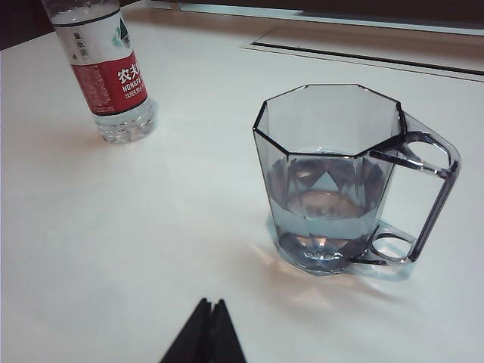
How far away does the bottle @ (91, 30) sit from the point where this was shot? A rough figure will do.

31 cm

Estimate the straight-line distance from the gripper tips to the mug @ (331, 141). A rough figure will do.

17 cm

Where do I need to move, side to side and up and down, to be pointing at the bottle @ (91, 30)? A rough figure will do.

left 14 cm / up 3 cm

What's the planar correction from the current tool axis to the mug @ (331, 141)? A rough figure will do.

right 6 cm / down 2 cm

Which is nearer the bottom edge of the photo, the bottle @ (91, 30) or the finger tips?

the finger tips

